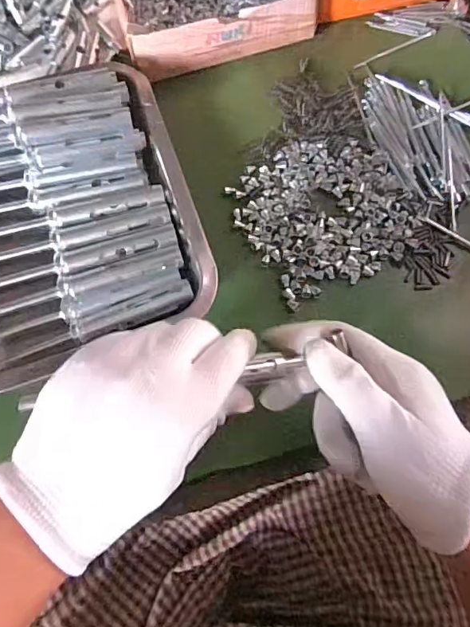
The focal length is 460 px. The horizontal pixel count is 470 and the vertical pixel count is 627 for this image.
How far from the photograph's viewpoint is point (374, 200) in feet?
1.197

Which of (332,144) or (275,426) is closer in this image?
(275,426)

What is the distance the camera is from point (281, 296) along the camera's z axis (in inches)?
13.64

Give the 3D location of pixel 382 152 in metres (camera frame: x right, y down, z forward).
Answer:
(0.125, -0.136, 0.376)

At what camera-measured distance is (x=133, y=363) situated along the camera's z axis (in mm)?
227

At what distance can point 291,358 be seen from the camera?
27.6 centimetres

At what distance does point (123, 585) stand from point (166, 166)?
1.159ft

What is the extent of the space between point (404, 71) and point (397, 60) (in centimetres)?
1.4

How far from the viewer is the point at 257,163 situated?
1.240ft

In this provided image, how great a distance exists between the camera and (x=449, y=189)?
14.35 inches

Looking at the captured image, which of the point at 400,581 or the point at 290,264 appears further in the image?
the point at 400,581

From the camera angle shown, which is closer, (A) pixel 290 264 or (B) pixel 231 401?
(B) pixel 231 401

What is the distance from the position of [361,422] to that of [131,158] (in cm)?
25.4

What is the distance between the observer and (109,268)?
32.8 cm

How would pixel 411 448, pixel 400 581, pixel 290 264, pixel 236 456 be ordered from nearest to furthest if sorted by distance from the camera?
pixel 411 448 → pixel 236 456 → pixel 290 264 → pixel 400 581

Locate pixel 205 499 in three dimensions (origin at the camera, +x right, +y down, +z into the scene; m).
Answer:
(-0.018, 0.114, 0.311)

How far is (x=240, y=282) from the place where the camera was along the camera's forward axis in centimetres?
35.1

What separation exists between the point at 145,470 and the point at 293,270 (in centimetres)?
18.7

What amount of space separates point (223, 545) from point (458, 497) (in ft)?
0.823

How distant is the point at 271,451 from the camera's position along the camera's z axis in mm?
320

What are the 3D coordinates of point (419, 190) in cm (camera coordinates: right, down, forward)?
(14.9, -10.0, 36.6)

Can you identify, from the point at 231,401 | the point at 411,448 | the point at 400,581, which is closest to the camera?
the point at 411,448

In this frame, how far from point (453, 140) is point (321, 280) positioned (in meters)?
0.169
